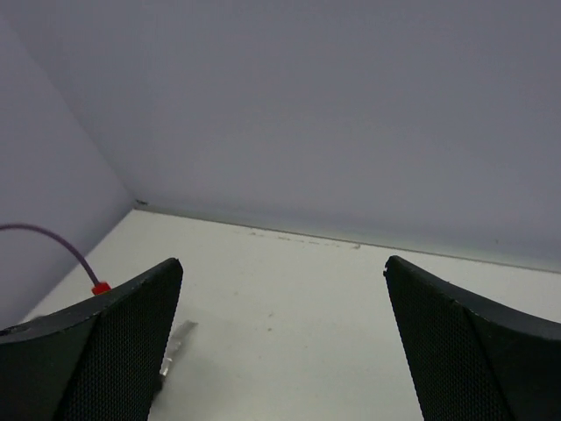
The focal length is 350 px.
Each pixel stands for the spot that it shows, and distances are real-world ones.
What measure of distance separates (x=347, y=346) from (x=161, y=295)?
436mm

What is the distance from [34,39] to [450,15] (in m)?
0.776

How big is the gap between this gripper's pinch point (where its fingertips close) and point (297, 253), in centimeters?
52.4

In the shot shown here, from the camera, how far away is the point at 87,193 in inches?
35.02

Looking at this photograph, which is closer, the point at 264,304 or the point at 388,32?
the point at 388,32

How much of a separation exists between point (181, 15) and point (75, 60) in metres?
0.319

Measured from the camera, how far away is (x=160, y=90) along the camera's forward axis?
63.6cm

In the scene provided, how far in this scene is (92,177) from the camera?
2.942 ft

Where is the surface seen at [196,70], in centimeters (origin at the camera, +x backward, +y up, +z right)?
(-56.7, 24.0, -15.0)

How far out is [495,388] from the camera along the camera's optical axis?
0.236 feet

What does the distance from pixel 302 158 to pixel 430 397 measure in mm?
526

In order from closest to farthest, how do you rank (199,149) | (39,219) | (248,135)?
(248,135)
(199,149)
(39,219)

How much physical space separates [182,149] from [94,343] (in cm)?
69.8

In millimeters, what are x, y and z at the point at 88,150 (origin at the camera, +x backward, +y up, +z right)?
(-882, 169, -512)

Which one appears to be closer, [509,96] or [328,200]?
[509,96]

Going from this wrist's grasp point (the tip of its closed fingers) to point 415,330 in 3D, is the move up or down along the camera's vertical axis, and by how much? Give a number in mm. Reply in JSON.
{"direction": "down", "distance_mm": 20}

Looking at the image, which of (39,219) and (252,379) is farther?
(39,219)

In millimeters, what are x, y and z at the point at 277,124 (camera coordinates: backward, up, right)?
(-577, 152, -17)

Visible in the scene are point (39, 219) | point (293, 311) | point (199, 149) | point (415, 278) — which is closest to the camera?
point (415, 278)

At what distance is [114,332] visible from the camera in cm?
9.0

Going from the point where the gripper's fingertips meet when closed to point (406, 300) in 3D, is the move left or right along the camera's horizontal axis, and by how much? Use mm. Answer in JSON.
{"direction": "right", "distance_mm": 44}

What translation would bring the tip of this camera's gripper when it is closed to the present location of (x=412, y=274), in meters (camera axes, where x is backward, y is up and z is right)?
(0.030, -0.002, 0.045)

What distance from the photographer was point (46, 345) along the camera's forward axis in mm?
65

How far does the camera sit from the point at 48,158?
80.1 cm

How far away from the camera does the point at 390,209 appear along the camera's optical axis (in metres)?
0.606

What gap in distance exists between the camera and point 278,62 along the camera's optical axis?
0.493m

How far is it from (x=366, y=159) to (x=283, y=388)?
14.42 inches
